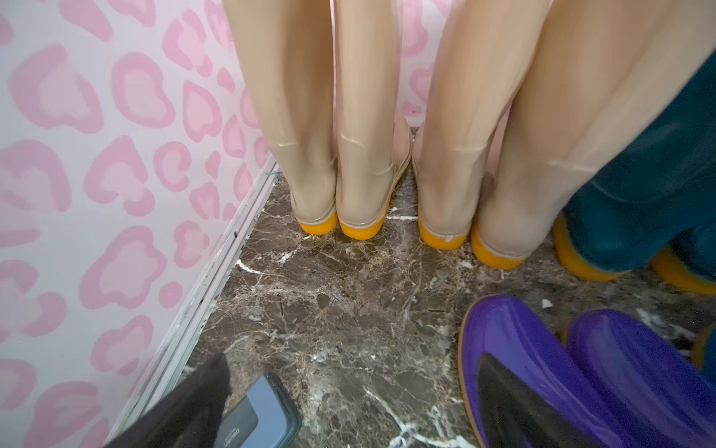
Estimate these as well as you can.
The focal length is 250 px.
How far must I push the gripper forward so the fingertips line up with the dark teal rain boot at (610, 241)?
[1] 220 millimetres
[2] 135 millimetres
[2]
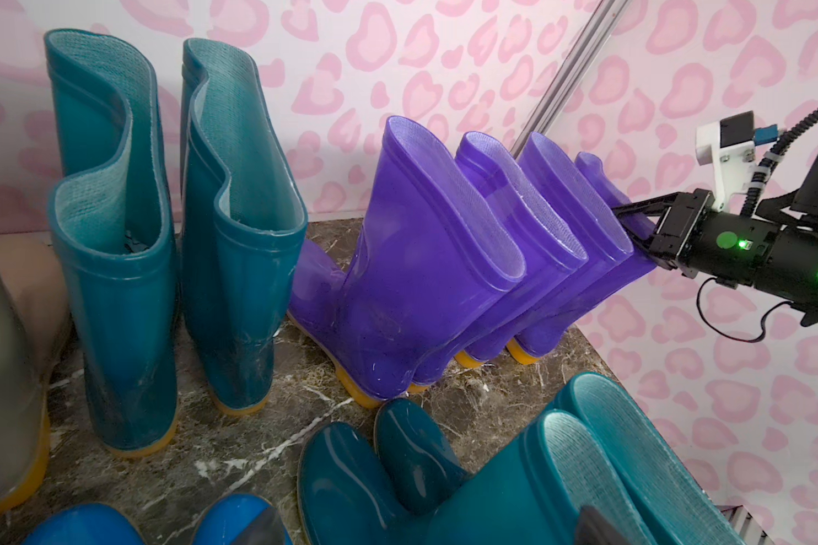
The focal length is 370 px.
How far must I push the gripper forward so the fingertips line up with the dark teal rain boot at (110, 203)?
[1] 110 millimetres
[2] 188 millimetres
[1]
